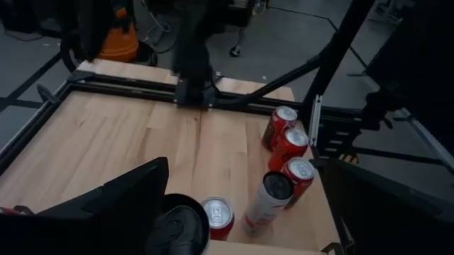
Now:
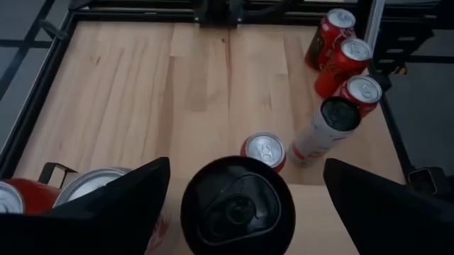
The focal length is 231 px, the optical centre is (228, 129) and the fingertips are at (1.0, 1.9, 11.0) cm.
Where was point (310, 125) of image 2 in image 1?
[257, 194]
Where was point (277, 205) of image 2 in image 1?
[198, 228]
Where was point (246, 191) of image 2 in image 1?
[180, 217]
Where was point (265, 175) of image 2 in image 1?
[195, 208]
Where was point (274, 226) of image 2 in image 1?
[196, 240]
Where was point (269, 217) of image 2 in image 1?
[191, 235]
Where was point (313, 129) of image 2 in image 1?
[258, 197]
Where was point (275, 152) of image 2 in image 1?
[224, 215]
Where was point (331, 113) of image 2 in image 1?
[271, 184]
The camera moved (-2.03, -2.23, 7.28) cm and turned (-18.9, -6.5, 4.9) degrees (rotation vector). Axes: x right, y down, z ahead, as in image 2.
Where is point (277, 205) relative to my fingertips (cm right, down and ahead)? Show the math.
In image 1: (198, 228)
Lens distortion: small
With the camera's turn undone = (198, 228) rotated by (18.9, 6.5, -4.9) degrees = (231, 147)
Parallax in y = 147 - 205 = -58 px
Pixels from centre = 147 - 129 = 18 px
Depth = (focal length · move down - pixels from centre · move ahead) / parallax = (231 · (-2.23) - 18 · 7.28) / (-58) = (-515.13 - 131.04) / (-58) = -646.17 / (-58) = 11.1 cm
Right of the camera = (x - centre x) · depth / focal length = (277 - 228) · 11.1 / 231 = 2.4 cm
Down from the camera = (y - centre y) · depth / focal length = (205 - 129) · 11.1 / 231 = 3.7 cm
Offset = (right, down, depth) - fingertips = (2.4, 3.7, 11.1) - (1.0, 1.9, 11.0) = (1.4, 1.8, 0.1) cm
Between the fingers? maybe
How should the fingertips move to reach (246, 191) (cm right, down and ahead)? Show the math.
In image 1: (180, 217)
Lens distortion: small
With the camera's turn undone = (180, 217) rotated by (18.9, 6.5, -4.9) degrees = (213, 139)
Parallax in y = 139 - 191 = -52 px
Pixels from centre = 139 - 129 = 10 px
Depth = (focal length · move down - pixels from centre · move ahead) / parallax = (231 · (-2.23) - 10 · 7.28) / (-52) = (-515.13 - 72.8) / (-52) = -587.93 / (-52) = 11.3 cm
Right of the camera = (x - centre x) · depth / focal length = (246 - 228) · 11.3 / 231 = 0.9 cm
Down from the camera = (y - centre y) · depth / focal length = (191 - 129) · 11.3 / 231 = 3.0 cm
Offset = (right, down, depth) - fingertips = (0.9, 3.0, 11.3) - (1.0, 1.9, 11.0) = (-0.1, 1.1, 0.3) cm
Between the fingers? maybe
